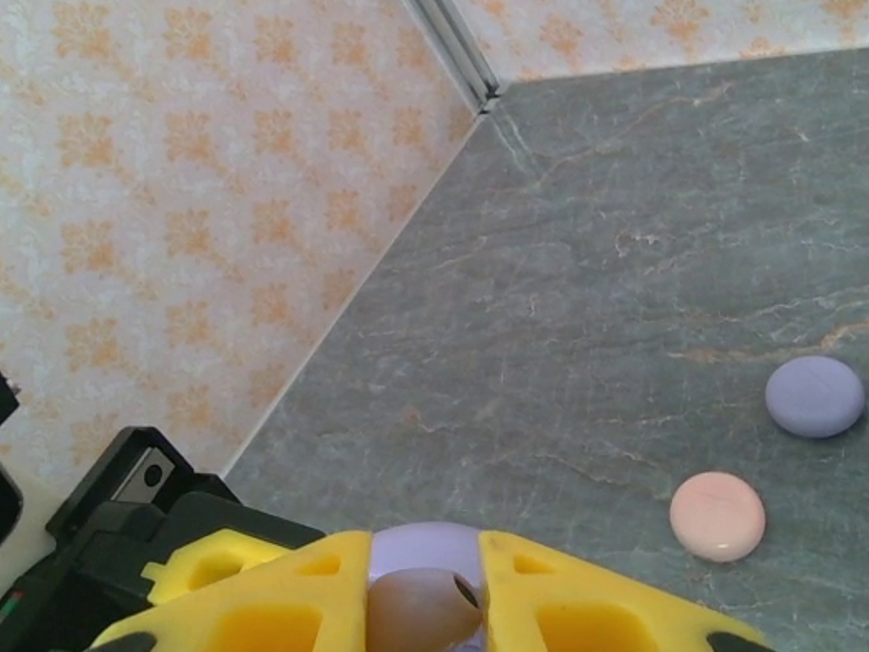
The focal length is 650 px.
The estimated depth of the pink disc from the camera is 352 mm.
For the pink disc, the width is 47 mm.
